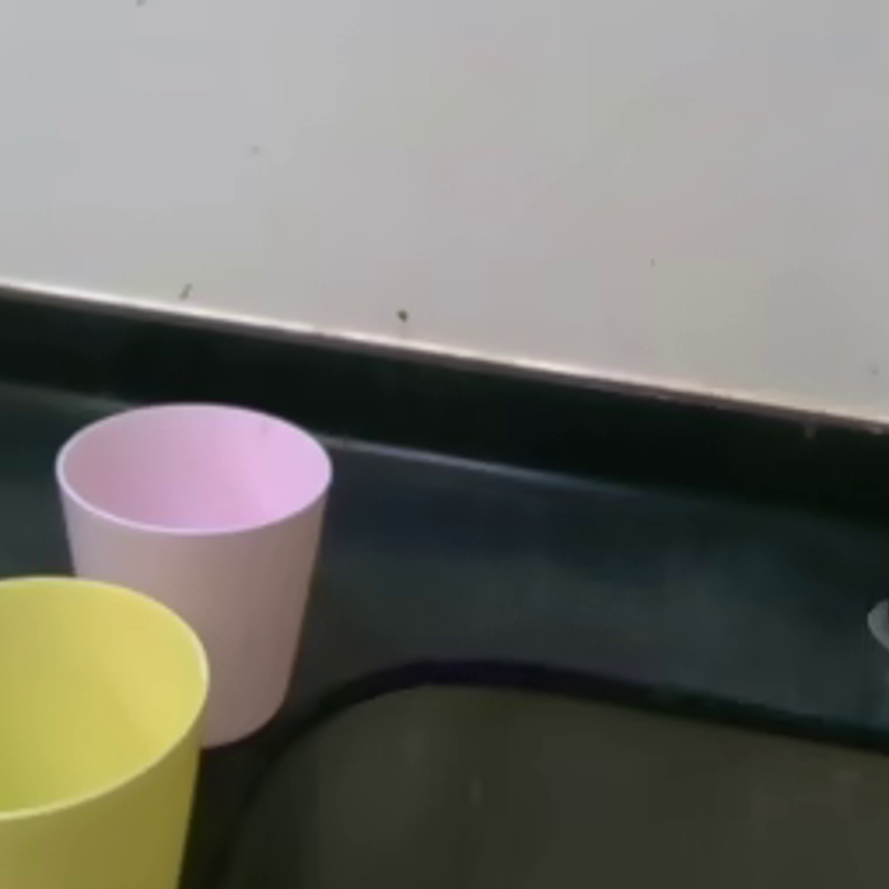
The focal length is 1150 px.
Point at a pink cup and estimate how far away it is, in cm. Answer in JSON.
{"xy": [194, 481], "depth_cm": 35.2}
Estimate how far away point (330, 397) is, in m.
0.515
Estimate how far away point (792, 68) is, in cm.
44.8
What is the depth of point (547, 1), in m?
0.452
